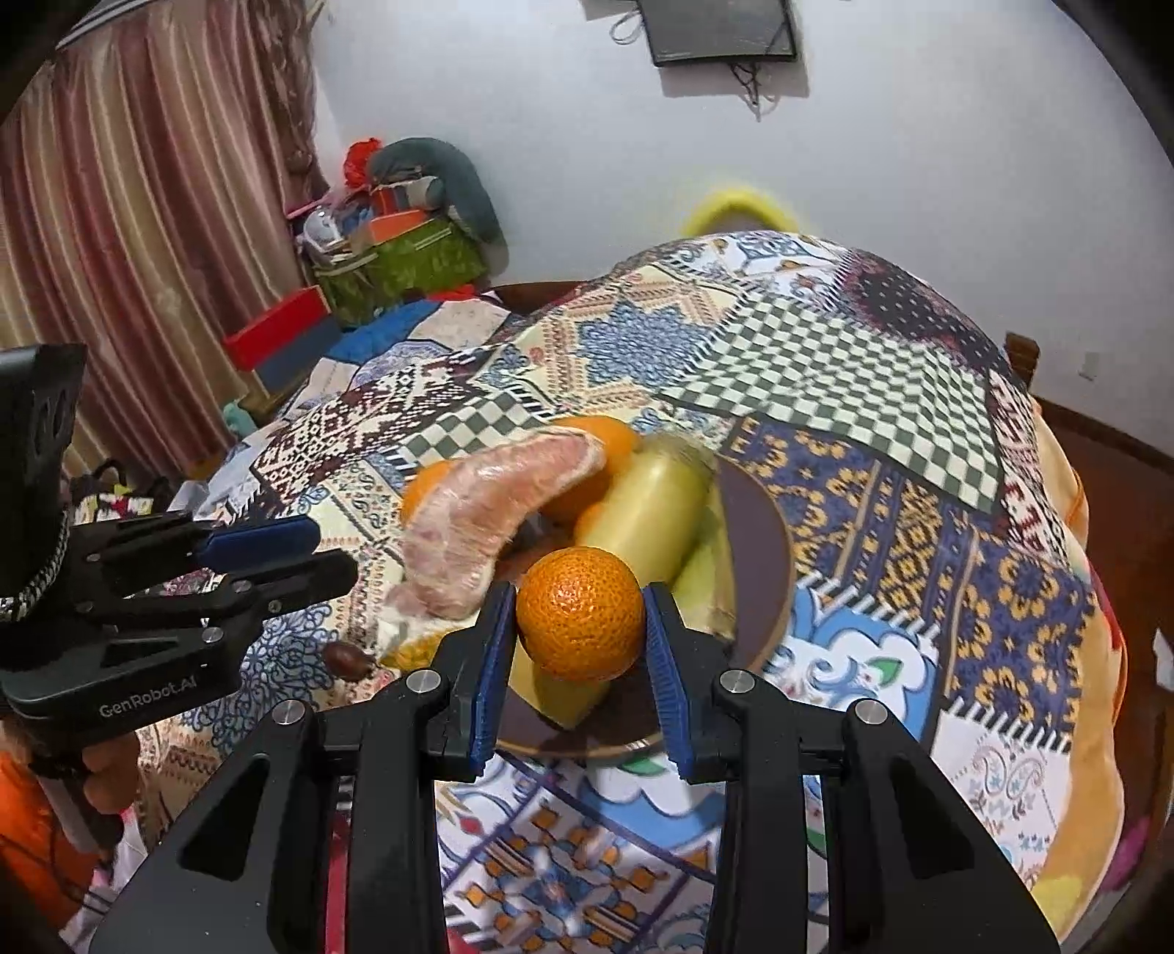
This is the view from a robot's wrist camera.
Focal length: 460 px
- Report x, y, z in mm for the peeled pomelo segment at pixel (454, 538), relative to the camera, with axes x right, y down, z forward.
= (-50, 21, 185)
